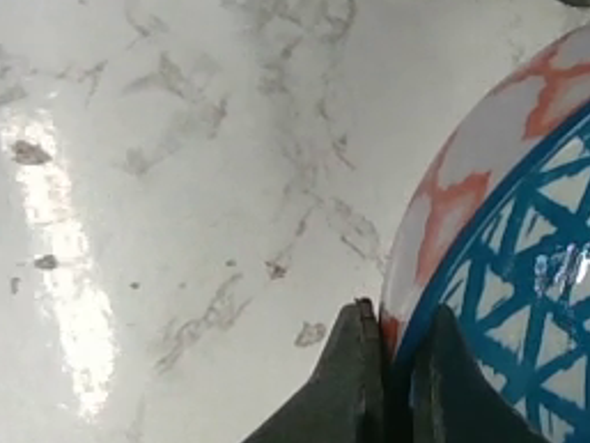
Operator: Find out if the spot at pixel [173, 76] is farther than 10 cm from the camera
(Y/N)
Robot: Y.
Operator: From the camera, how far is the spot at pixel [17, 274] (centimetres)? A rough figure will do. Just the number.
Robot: 29
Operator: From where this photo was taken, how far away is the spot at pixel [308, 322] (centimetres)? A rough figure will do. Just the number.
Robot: 30
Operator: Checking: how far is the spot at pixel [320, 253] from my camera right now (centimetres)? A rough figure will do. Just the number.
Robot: 30
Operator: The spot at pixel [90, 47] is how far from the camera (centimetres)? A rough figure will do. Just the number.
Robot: 28
